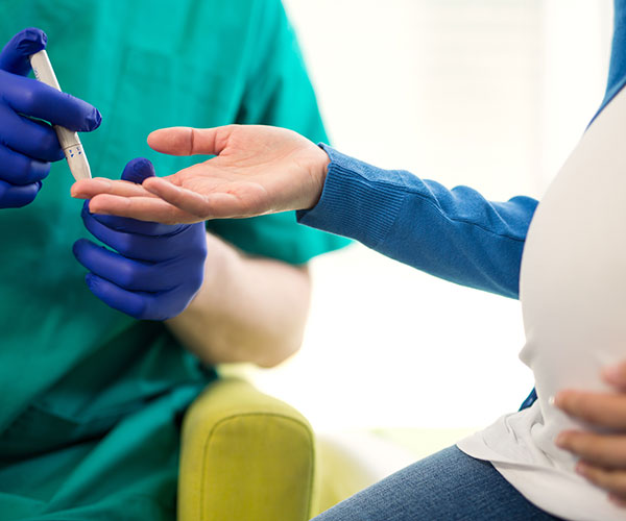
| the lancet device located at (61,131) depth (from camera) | 68.3 centimetres |
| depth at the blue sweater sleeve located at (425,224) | 69.4 centimetres |
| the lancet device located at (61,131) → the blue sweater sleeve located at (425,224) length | 26.4 centimetres |
